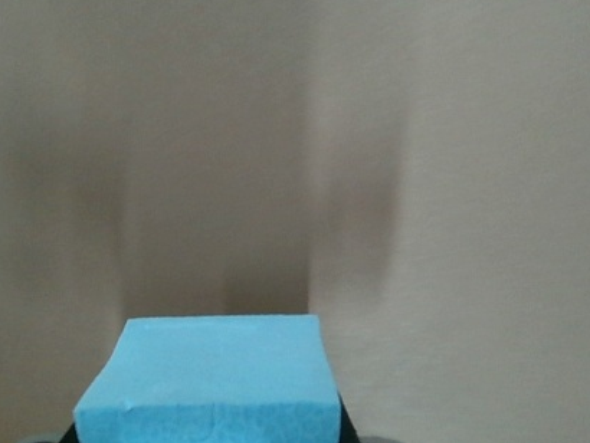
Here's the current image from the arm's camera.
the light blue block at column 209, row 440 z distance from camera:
4.5 inches
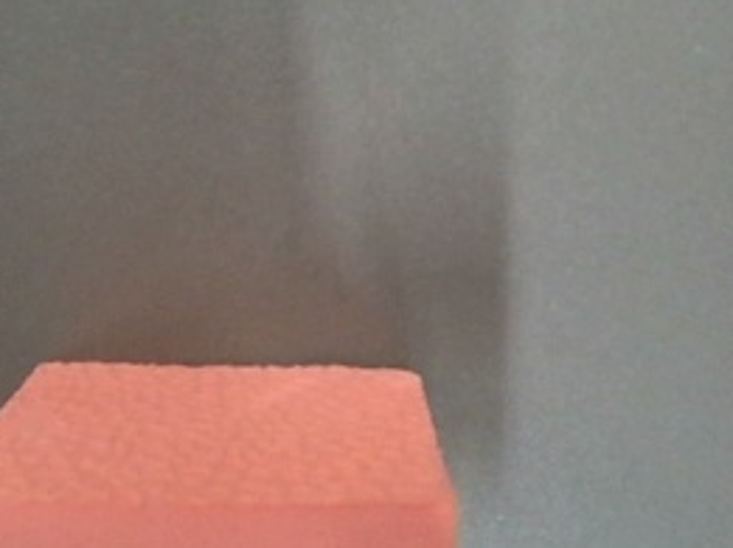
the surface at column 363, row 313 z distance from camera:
6.9 inches
